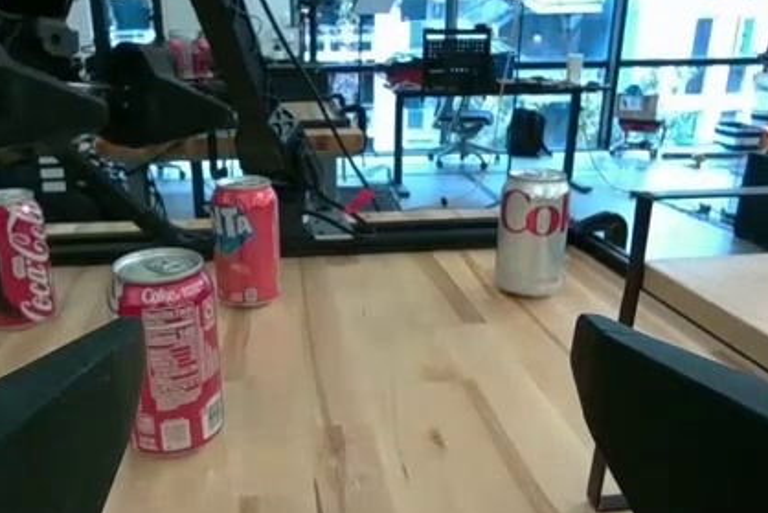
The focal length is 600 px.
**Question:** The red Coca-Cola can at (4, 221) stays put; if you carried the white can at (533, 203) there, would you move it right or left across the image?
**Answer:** Left

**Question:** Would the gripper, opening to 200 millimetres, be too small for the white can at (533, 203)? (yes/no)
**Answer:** No

